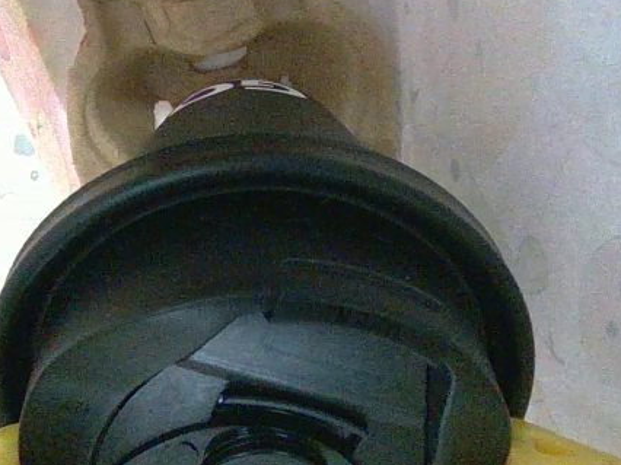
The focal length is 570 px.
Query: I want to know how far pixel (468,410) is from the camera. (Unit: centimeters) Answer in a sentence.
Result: The camera sees pixel (468,410) at a depth of 7.3 cm.
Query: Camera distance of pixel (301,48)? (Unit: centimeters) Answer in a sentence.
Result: From the lens, pixel (301,48) is about 18.0 cm away.
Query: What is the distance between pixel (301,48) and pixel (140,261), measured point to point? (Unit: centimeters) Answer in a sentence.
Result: The actual distance between pixel (301,48) and pixel (140,261) is close to 12.7 cm.
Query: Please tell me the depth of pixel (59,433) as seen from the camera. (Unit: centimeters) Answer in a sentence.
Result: By my estimate, pixel (59,433) is 7.0 cm from the camera.
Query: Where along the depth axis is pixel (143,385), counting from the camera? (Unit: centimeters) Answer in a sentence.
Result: Along the camera's viewing axis, pixel (143,385) is 6.7 cm out.
